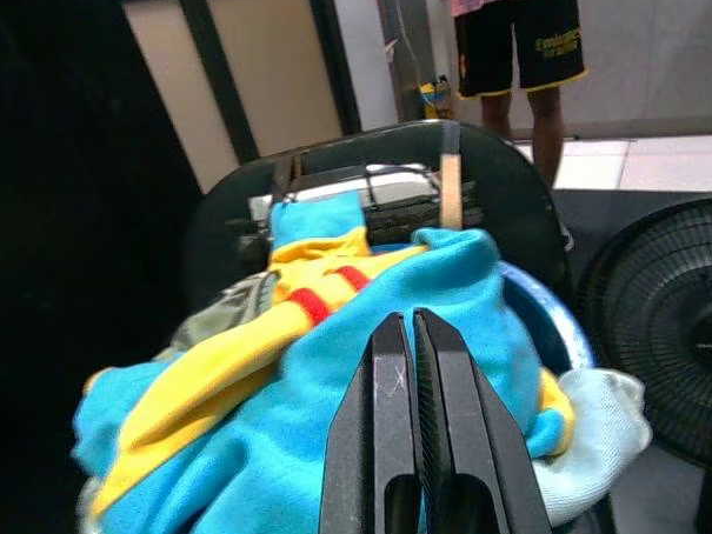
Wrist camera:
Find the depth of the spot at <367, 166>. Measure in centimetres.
49 centimetres.
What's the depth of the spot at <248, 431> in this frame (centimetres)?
18 centimetres.
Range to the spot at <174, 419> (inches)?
7 inches.
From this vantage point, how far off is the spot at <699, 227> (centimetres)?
50 centimetres.
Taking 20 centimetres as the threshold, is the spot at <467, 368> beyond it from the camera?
No.
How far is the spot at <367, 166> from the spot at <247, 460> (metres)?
0.37 metres.
